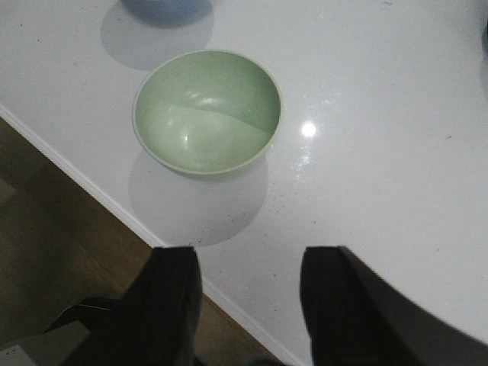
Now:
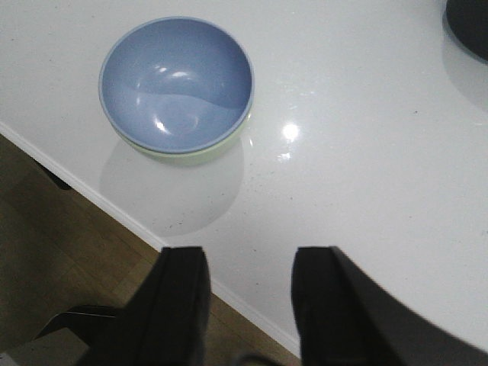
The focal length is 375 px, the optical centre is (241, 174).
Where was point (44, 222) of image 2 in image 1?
[61, 212]
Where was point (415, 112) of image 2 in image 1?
[448, 137]
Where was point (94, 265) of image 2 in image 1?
[108, 259]
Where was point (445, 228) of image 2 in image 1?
[473, 263]
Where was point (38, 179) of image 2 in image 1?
[57, 170]
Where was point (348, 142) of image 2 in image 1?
[375, 166]
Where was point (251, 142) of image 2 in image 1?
[275, 160]
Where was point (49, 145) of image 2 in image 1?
[72, 152]
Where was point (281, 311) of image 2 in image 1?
[298, 340]
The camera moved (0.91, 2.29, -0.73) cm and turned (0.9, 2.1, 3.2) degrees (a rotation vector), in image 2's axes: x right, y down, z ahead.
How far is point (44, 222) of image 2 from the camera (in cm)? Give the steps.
Match in image 1: (61, 212)
Lens distortion: small
Corrected for the turn = (61, 212) rotated by (-0.9, -2.1, -3.2) degrees = (46, 229)
Shift in y = 229 − 222 = 7 px, too small to triangulate
Depth by eye ≈ 114.9 cm
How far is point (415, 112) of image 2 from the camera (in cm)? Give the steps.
Match in image 1: (448, 137)
Lens distortion: small
Corrected for the turn = (448, 137) rotated by (-0.9, -2.1, -3.2) degrees = (428, 133)
Shift in y = 133 − 112 = 21 px
Pixels from centre = 133 − 174 = -41 px
Depth = (focal length × move down − pixels from centre × move ahead) / shift = (375 × 2.29 − (-41) × (-0.73)) / 21 = (858.75 − 29.93) / 21 = 828.82 / 21 = 39.5 cm
